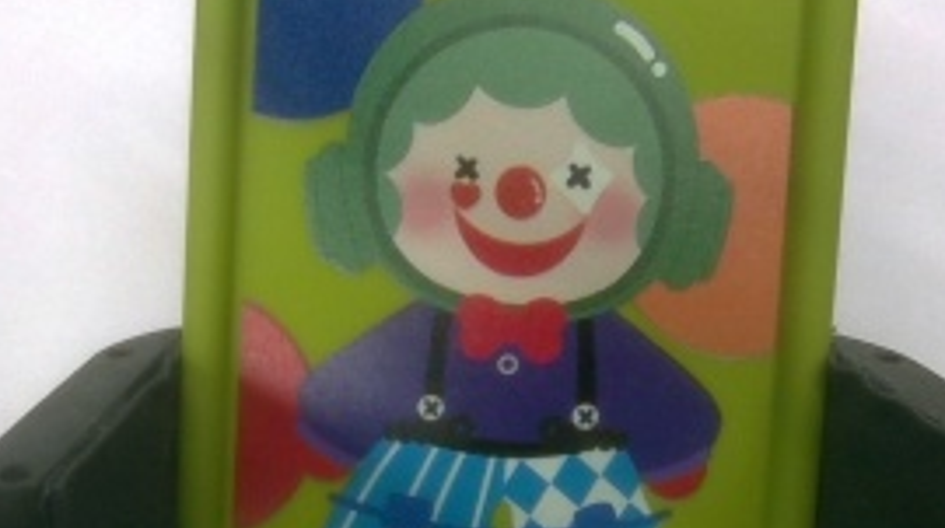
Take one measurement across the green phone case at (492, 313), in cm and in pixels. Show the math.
Real size ~ 6.8 cm
Opposite edges: (187, 306), (828, 322)
Size in the image = sqrt((828 - 187)**2 + (322 - 306)**2) = 641 px
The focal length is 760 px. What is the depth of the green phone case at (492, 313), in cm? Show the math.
Distance from the camera = focal length * real size / size in the image = 760 * 6.8 / 641 = 8.1 cm
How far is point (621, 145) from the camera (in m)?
0.078
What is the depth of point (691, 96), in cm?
7.7
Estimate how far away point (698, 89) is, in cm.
7.7
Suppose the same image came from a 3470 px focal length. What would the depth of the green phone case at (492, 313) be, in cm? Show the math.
Distance from the camera = focal length * real size / size in the image = 3470 * 6.8 / 641 = 36.8 cm
